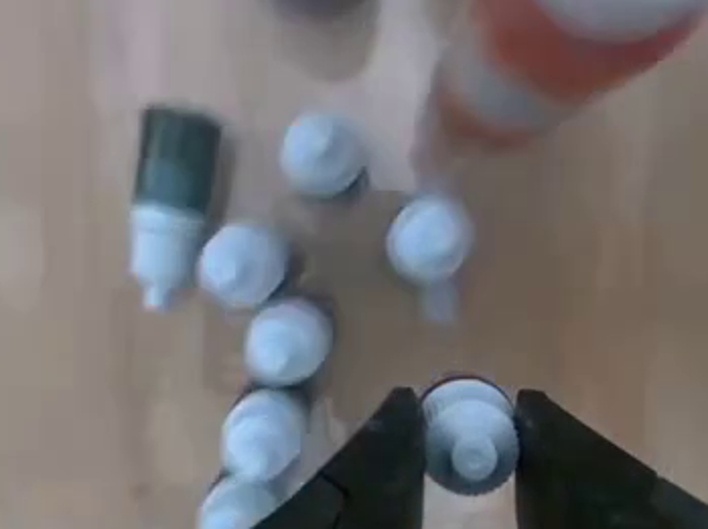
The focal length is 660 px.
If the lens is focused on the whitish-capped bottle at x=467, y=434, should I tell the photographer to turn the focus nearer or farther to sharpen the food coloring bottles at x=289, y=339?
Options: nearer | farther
farther
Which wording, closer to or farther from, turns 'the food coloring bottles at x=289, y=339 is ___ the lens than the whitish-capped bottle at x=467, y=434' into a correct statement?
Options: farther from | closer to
farther from
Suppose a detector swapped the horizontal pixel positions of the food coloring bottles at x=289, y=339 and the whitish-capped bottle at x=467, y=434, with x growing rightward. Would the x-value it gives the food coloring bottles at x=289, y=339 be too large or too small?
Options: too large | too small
too large
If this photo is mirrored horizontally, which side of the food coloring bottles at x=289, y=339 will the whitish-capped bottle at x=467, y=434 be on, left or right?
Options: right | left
left
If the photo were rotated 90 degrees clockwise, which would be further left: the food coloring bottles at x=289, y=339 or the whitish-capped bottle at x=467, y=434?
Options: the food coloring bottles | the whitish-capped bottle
the whitish-capped bottle
